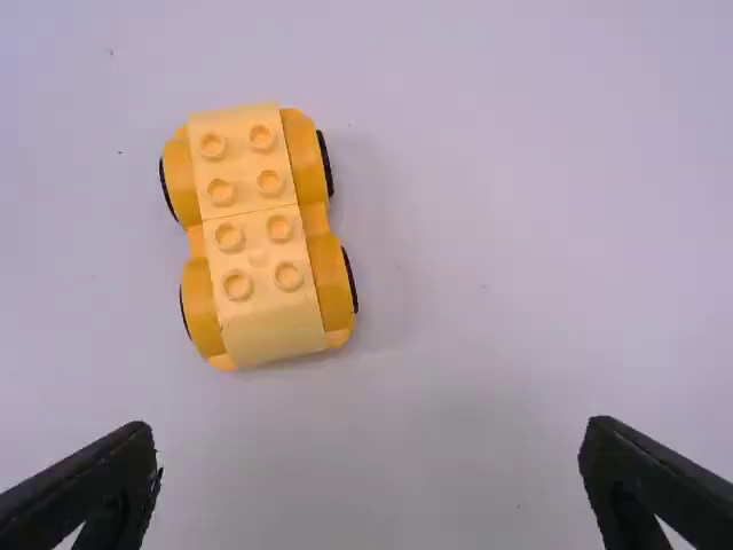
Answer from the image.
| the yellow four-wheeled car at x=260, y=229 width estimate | 5cm |
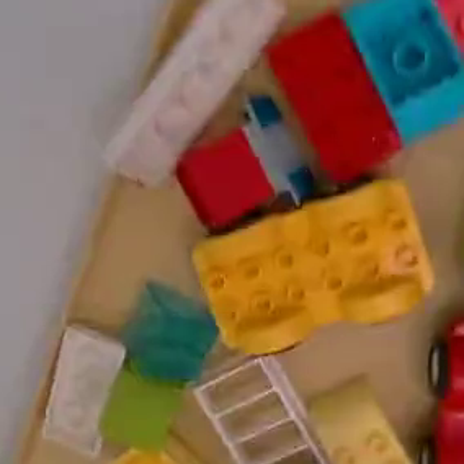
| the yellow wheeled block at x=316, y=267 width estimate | 5cm |
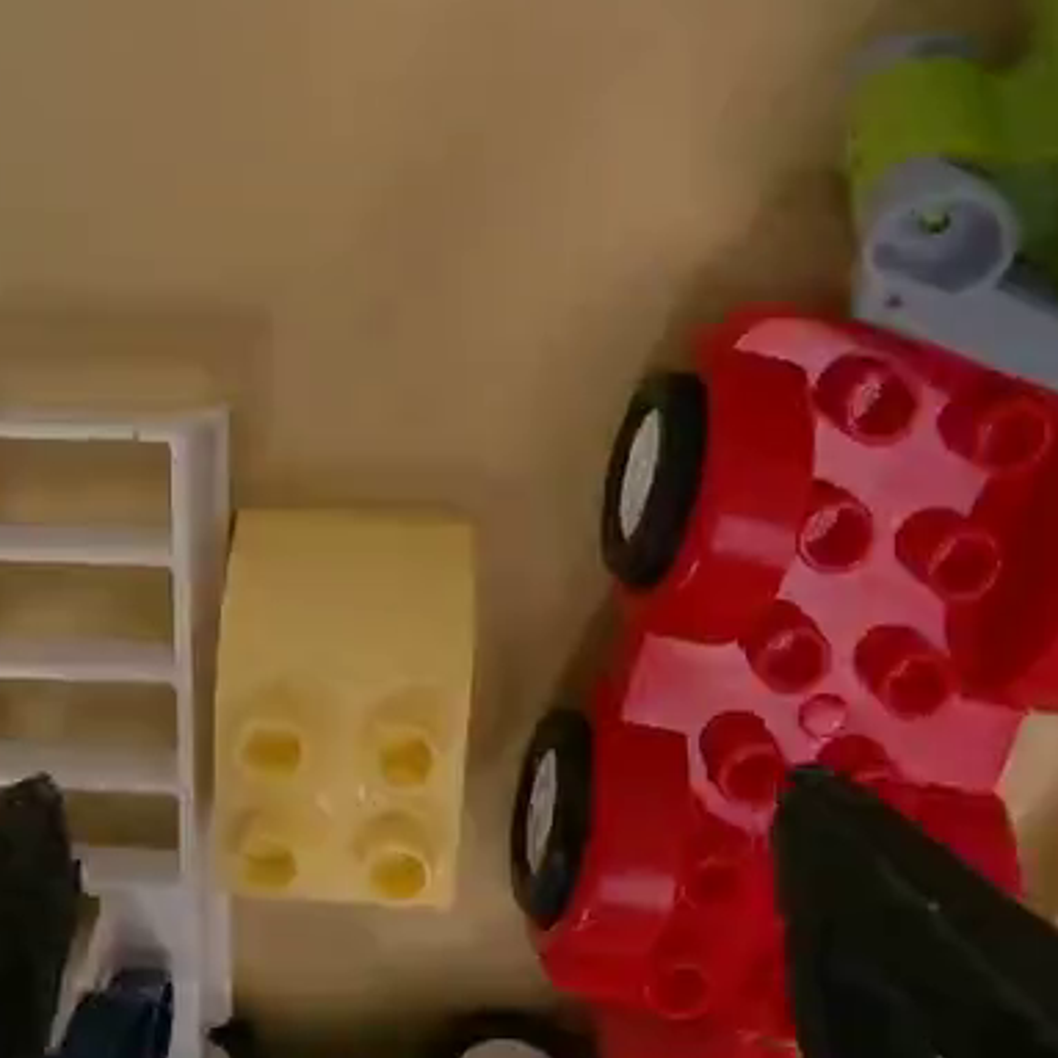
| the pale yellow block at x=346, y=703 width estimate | 3cm |
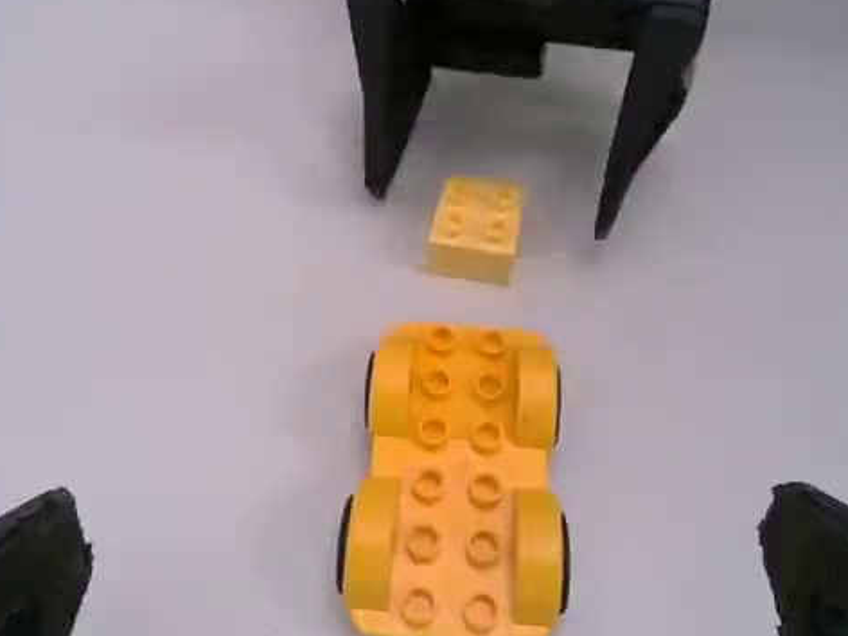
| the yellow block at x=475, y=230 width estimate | 3cm |
